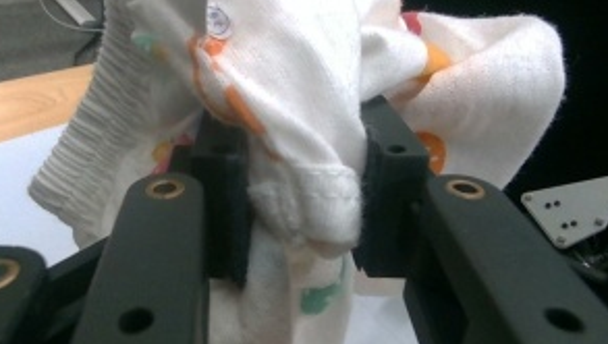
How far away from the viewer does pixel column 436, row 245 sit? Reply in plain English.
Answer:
The estimated depth of pixel column 436, row 245 from the camera is 7.6 centimeters.
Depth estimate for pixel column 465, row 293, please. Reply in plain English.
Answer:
Pixel column 465, row 293 appears at a camera distance of 6.7 centimeters.
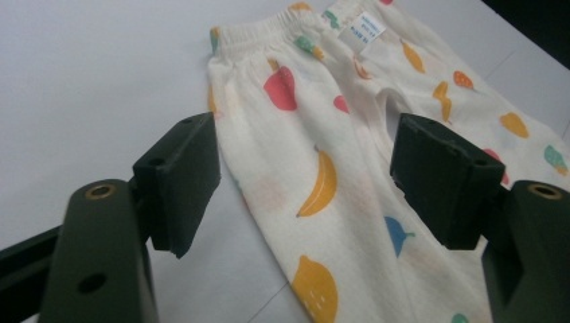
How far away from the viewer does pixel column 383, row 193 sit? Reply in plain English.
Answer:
The estimated depth of pixel column 383, row 193 from the camera is 18.3 centimeters.
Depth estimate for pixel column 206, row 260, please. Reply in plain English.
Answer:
Pixel column 206, row 260 appears at a camera distance of 13.7 centimeters.
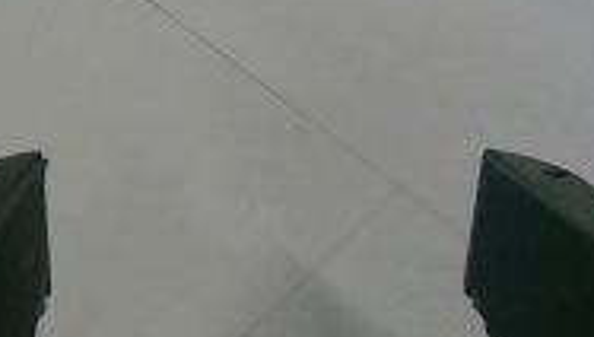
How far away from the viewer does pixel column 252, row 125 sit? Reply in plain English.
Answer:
The estimated depth of pixel column 252, row 125 from the camera is 16.5 centimeters.
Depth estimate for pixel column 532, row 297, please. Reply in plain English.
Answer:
Pixel column 532, row 297 appears at a camera distance of 8.9 centimeters.
